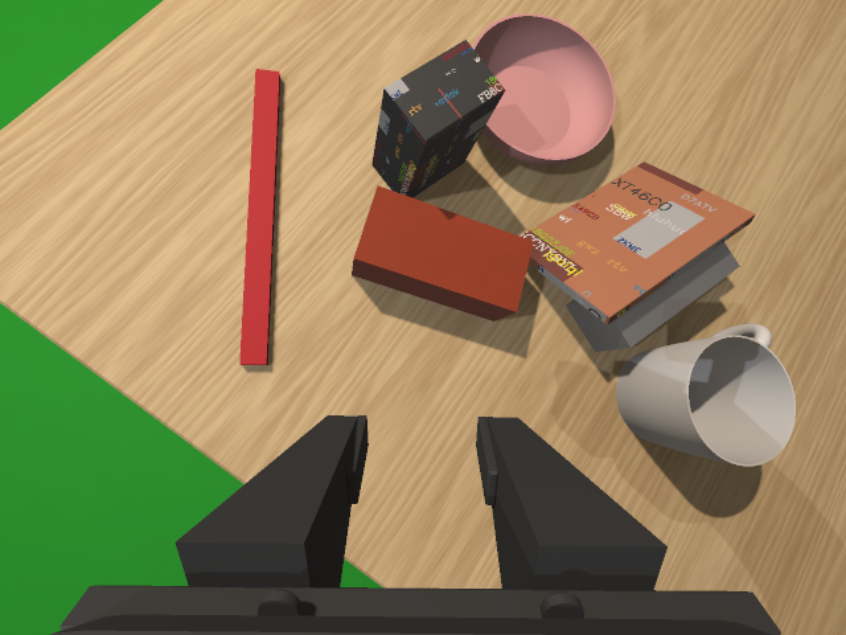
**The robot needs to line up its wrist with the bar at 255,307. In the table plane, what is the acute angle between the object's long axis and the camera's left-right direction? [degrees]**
89 deg

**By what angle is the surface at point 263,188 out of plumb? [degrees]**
90 deg

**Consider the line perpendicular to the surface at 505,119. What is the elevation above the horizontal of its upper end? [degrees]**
90 deg

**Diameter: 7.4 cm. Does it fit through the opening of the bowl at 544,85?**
yes

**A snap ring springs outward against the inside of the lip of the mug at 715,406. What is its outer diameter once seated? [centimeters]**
7.8 cm

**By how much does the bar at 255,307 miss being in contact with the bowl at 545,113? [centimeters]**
13.6 cm

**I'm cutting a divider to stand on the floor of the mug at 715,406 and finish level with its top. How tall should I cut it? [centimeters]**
7.0 cm

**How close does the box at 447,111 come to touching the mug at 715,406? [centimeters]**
19.9 cm

